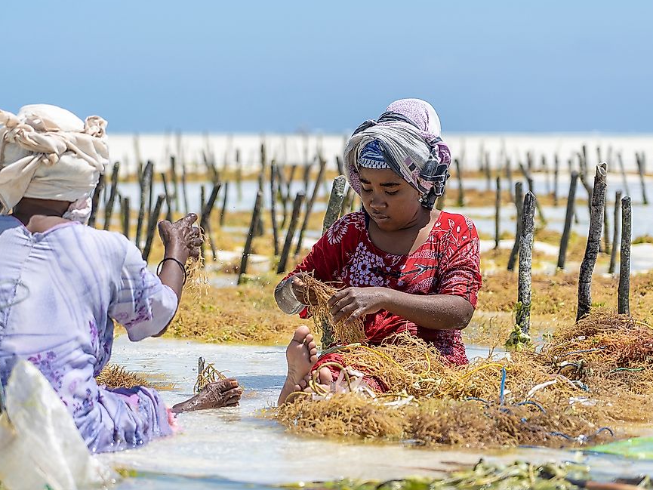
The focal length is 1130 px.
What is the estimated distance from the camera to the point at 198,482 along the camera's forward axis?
3811 mm

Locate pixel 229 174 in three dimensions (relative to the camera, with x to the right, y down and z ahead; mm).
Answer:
(-3443, -2481, 39900)

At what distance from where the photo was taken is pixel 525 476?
12.1 feet

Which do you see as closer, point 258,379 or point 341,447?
point 341,447

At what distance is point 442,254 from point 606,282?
694 centimetres

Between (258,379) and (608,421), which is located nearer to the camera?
(608,421)

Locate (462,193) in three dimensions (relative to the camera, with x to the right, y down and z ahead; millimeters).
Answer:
(2938, -1112, 24579)

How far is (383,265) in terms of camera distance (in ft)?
16.9

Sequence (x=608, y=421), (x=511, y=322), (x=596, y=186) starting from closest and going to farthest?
1. (x=608, y=421)
2. (x=596, y=186)
3. (x=511, y=322)

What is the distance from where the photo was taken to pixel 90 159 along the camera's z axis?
3.93 m

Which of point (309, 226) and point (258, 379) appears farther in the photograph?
point (309, 226)

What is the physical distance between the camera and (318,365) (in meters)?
4.95

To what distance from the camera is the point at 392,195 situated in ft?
16.5

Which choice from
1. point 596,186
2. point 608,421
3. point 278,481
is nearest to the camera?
point 278,481

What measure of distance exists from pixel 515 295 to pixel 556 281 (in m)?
1.37

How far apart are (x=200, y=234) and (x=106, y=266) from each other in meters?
0.64

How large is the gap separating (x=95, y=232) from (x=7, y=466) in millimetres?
887

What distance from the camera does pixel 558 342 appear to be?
6.26 metres

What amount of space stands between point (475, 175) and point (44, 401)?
36617mm

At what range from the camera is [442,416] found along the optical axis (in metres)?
4.44

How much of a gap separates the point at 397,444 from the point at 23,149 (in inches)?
71.9

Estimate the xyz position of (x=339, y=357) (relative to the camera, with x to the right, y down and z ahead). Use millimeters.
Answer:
(56, 492, 4970)

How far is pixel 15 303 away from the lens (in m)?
3.76
